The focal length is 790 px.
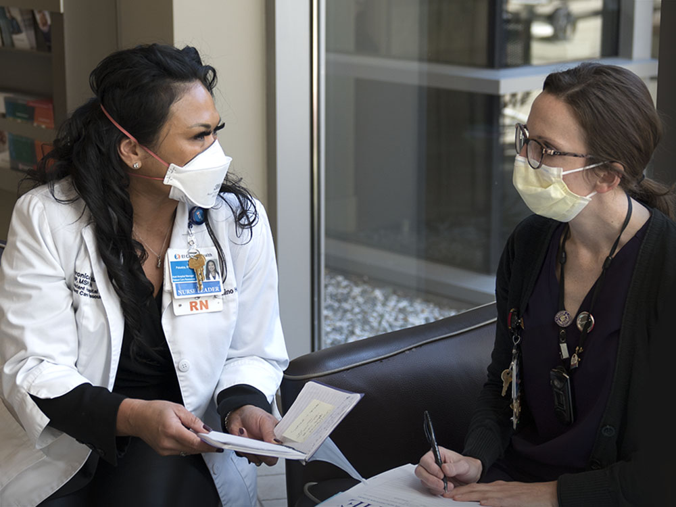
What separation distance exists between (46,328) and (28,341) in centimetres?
4

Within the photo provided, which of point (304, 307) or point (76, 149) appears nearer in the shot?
point (76, 149)

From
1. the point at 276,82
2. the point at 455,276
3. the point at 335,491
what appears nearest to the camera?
the point at 335,491

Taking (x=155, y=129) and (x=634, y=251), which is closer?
(x=634, y=251)

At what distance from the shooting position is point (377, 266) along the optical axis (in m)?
3.79

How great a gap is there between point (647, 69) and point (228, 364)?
189cm

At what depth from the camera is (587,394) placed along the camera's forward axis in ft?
5.19

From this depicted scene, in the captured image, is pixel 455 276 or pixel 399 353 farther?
pixel 455 276

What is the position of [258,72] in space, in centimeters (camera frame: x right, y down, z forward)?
(-30, -69, 303)

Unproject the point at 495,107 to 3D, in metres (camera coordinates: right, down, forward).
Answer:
(0.71, -0.66, 3.54)

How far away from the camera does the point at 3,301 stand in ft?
5.70

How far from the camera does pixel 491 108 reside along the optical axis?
3555 millimetres

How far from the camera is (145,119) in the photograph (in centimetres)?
182

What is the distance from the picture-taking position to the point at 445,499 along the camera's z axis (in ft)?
5.12

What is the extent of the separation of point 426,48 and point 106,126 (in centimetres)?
205

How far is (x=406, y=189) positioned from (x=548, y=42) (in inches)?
35.4

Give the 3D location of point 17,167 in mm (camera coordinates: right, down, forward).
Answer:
(-1474, -393, 3625)

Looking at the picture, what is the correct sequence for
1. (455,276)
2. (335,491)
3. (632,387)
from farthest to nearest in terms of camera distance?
(455,276)
(335,491)
(632,387)

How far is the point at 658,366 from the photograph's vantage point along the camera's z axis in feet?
1.76

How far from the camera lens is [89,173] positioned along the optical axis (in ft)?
6.00

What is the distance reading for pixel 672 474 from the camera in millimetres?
490

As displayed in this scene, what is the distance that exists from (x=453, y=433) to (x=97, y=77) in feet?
4.06

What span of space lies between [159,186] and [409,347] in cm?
74
